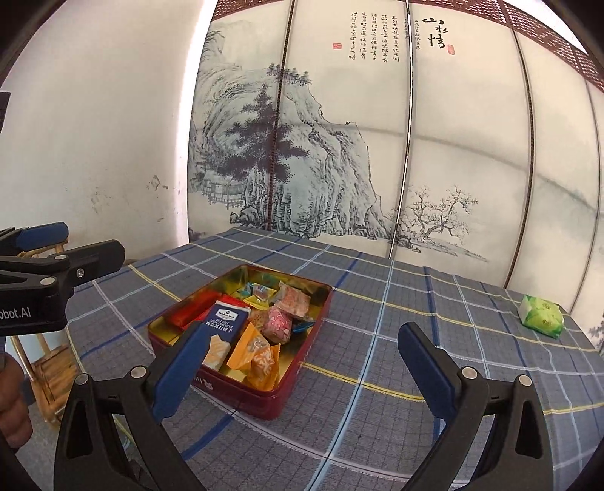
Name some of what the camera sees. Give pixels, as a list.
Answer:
- plaid tablecloth (415,377)

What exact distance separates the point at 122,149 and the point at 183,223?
52.3 centimetres

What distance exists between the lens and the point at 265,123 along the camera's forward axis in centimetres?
81.1

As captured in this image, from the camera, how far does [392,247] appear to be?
2.659ft

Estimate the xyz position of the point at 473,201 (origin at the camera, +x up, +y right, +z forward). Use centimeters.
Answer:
(18.9, 58.8, 63.0)

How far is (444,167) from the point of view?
650 mm

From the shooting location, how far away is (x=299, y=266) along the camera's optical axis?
0.570 metres

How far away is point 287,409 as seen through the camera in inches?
8.15

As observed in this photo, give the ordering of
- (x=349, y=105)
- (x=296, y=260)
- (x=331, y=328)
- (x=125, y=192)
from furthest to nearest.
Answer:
1. (x=125, y=192)
2. (x=349, y=105)
3. (x=296, y=260)
4. (x=331, y=328)

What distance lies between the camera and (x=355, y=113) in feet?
2.307

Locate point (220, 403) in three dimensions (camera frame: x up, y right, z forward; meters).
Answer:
(-0.157, -0.088, 0.199)

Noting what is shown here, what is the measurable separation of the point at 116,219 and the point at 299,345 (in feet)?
3.292

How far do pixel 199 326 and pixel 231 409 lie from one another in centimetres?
16.5

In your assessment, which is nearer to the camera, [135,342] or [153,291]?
[135,342]

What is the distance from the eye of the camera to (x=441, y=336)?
335 mm

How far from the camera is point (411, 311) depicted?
414 millimetres

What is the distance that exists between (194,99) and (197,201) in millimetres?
539

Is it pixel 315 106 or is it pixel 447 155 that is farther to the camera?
pixel 315 106
